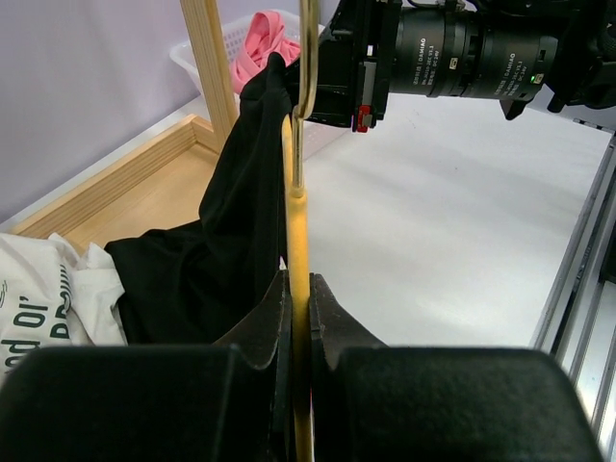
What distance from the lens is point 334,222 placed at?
0.544 metres

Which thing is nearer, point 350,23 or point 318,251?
point 350,23

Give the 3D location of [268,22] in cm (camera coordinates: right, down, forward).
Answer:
(-7.3, -37.4, 65.7)

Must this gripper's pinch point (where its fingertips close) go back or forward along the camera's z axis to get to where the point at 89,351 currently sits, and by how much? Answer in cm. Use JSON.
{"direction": "back", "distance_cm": 11.5}

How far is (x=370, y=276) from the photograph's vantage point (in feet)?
1.597

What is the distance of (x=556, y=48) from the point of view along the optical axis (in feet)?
0.795

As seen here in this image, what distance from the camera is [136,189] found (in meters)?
0.592

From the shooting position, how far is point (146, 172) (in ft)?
1.974

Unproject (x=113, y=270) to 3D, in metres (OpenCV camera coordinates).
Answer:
(-0.214, 0.040, 0.407)

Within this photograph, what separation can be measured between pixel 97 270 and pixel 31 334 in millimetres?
86

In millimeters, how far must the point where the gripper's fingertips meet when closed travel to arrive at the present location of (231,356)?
116

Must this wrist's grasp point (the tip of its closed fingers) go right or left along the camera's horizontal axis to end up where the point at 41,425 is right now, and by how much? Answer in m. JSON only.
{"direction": "left", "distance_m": 0.020}

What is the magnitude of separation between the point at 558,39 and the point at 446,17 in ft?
0.240

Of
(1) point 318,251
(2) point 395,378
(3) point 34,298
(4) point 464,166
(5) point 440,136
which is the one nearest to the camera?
(2) point 395,378

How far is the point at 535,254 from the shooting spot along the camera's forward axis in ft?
1.639

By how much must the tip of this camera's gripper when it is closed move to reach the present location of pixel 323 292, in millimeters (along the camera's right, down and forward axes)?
(6, -1, -30)

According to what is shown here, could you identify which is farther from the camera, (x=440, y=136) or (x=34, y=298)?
(x=440, y=136)

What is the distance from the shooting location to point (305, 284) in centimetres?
12.2

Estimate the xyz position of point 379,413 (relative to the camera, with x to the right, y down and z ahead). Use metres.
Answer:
(0.006, 0.015, 0.031)

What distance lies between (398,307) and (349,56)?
0.303 meters

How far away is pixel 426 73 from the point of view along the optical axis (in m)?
0.252

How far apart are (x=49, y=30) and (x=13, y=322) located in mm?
407

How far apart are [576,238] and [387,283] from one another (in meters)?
0.279

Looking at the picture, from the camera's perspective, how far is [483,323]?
1.449 ft

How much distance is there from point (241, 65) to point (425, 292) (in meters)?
0.498

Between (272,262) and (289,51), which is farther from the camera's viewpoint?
(289,51)

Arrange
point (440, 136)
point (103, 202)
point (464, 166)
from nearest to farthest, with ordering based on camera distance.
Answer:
point (103, 202) → point (464, 166) → point (440, 136)
